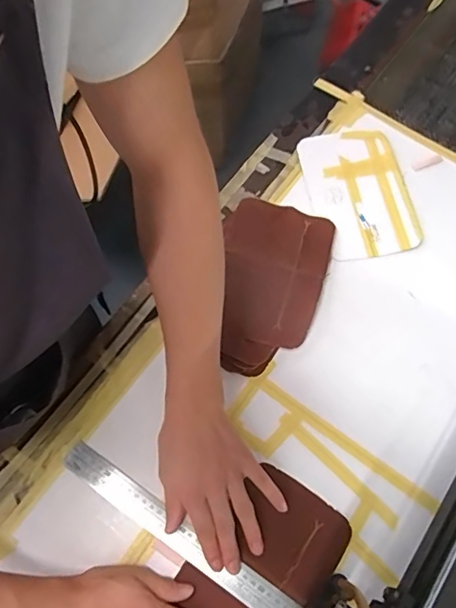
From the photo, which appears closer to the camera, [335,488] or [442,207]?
[335,488]

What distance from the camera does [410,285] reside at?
0.619 m

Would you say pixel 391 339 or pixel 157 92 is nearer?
pixel 157 92

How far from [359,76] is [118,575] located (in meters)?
0.722

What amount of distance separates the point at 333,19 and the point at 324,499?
5.592 feet

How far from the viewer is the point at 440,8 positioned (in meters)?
0.828

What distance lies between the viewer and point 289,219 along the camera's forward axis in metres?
0.648

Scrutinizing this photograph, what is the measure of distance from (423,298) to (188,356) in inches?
12.56

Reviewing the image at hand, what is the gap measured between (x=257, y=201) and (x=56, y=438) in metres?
0.383

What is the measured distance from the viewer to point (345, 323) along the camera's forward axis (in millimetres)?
603

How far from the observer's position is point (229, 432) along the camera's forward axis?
49.6 centimetres

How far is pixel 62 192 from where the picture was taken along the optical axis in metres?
0.313

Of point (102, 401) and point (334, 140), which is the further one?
point (334, 140)

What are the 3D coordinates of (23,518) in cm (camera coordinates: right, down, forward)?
(-21.1, 22.4, 49.9)

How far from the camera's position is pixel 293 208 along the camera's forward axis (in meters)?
0.654

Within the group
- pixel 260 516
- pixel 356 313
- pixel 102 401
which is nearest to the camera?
pixel 260 516

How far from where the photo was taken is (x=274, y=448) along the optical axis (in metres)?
0.534

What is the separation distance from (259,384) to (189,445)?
4.81 inches

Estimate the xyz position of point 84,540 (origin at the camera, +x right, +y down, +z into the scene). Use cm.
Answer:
(-14.8, 24.5, 49.3)

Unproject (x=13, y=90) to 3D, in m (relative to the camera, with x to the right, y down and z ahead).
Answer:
(-0.107, -0.105, 0.266)

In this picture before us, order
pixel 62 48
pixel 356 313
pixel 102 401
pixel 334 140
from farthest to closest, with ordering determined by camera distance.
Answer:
pixel 334 140 → pixel 356 313 → pixel 102 401 → pixel 62 48

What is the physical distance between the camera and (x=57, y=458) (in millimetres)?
524

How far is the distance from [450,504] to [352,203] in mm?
409
